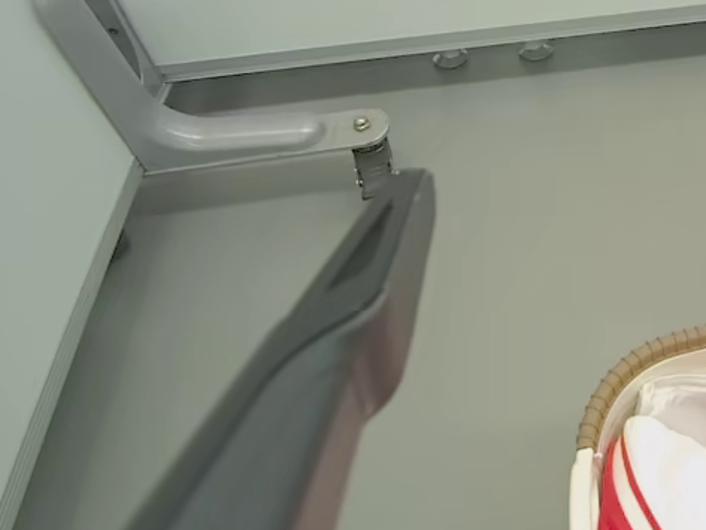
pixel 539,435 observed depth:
20.7 inches
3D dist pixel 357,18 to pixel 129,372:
14.3 inches
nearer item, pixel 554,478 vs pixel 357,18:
pixel 554,478
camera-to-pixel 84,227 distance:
24.1 inches
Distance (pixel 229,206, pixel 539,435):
14.8 inches
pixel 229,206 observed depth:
29.4 inches
